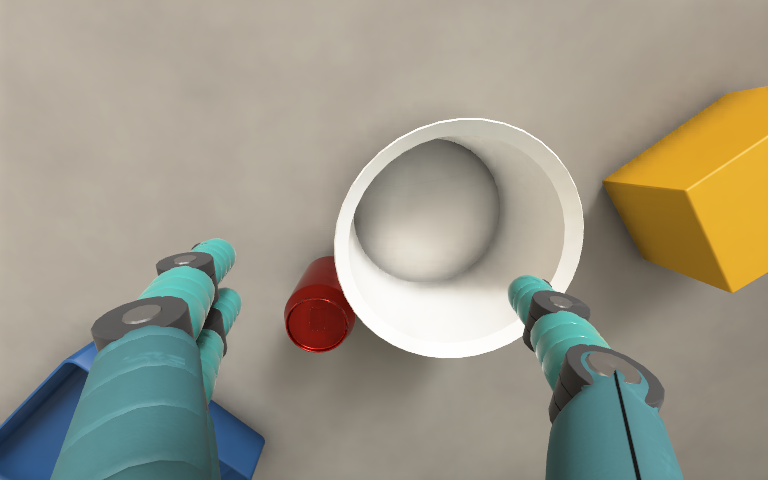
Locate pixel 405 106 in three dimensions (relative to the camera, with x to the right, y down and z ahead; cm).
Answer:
(2.4, -14.7, 32.3)

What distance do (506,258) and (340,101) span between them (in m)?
0.25

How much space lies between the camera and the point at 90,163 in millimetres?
327

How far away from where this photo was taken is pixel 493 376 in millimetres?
431

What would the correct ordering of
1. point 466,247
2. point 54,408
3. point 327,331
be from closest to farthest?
point 327,331, point 466,247, point 54,408

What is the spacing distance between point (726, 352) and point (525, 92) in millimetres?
496

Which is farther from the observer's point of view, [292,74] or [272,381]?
[272,381]

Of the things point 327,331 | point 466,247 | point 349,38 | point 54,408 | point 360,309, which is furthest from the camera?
point 54,408

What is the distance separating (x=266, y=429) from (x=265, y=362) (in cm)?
12.1

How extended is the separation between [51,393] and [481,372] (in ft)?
1.97

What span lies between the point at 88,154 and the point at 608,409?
1.560 feet

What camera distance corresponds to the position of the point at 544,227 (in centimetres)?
25.7

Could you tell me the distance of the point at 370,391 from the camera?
1.411 ft

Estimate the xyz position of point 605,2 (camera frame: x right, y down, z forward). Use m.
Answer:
(0.229, -0.245, 0.302)

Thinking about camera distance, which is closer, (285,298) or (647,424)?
(647,424)

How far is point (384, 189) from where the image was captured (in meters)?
0.34

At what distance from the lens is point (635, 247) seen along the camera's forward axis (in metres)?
0.38

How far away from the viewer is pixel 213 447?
0.223ft

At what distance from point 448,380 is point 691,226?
332 mm

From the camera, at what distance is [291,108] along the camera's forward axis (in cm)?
31.9

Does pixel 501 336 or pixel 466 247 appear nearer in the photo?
pixel 501 336

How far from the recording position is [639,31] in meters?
0.31

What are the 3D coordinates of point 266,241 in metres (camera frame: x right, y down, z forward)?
(-0.145, 0.002, 0.360)
